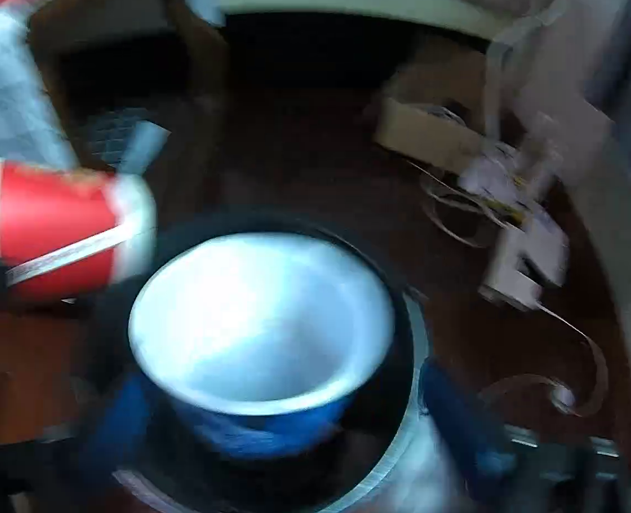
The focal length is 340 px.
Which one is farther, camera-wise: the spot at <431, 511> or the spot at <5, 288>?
spot at <431, 511>
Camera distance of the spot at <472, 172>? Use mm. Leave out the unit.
655
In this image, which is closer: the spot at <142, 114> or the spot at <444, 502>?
spot at <444, 502>
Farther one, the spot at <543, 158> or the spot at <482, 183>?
spot at <482, 183>
